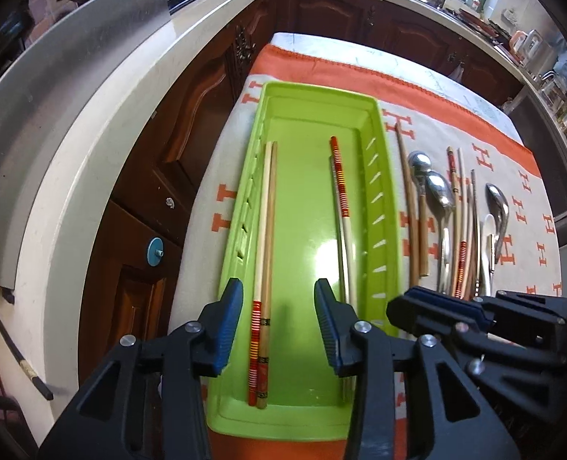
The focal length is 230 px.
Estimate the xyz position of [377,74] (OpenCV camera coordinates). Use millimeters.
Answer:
(154, -249, 278)

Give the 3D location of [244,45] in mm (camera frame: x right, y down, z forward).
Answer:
(-82, -397, 364)

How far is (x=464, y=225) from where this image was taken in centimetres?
20.2

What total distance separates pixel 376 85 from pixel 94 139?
1.147ft

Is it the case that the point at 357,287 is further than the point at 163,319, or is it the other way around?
the point at 163,319

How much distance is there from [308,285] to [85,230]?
0.18 metres

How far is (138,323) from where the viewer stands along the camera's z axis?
0.22 metres

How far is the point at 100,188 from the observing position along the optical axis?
0.12 m

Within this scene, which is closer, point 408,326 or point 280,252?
point 408,326

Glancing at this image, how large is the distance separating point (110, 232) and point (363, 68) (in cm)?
40.5

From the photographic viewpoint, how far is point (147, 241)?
229 mm

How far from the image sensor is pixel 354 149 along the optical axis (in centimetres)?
22.2

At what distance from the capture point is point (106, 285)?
0.16 metres

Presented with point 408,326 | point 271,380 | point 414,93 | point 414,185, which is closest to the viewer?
point 408,326

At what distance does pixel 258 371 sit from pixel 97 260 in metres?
0.17

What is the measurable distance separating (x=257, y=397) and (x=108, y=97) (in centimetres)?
27.4

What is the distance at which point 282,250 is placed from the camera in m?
0.19

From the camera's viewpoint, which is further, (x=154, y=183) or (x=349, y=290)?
(x=154, y=183)

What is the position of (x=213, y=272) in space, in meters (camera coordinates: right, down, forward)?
(-0.057, 0.035, 0.177)

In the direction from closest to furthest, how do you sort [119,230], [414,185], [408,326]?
[408,326]
[119,230]
[414,185]

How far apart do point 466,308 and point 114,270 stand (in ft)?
0.91

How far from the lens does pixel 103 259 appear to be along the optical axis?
0.514 feet

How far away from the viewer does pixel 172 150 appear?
0.26 m
